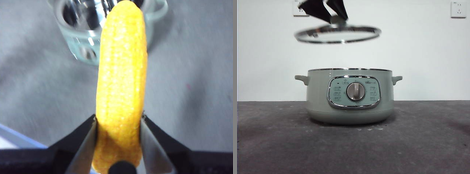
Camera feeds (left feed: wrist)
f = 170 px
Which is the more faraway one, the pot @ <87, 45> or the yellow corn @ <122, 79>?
the pot
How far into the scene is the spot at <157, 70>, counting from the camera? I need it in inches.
17.1 inches
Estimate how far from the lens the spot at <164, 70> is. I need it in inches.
17.1 inches
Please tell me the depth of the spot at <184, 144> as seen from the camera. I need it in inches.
13.4 inches
